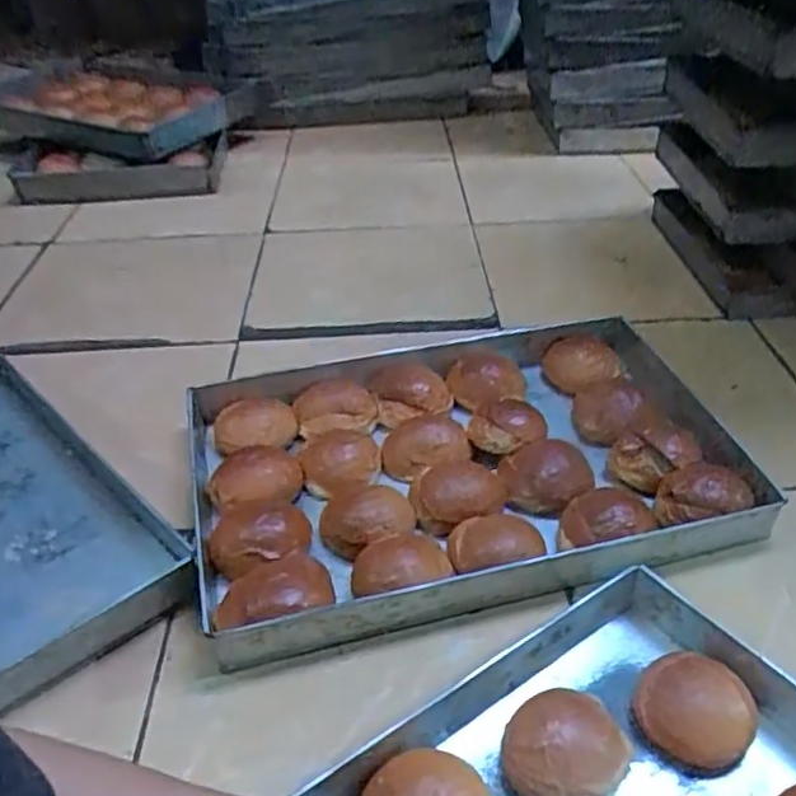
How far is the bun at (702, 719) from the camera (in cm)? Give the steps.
Endpoints: (632, 712), (757, 712)
True size ≈ 10.8 cm
Size in the image = 757 - 632 = 125 px
Focal length ≈ 730 px
Distance = focal length * true size / size in the image = 730 * 10.8 / 125 = 63.1 cm
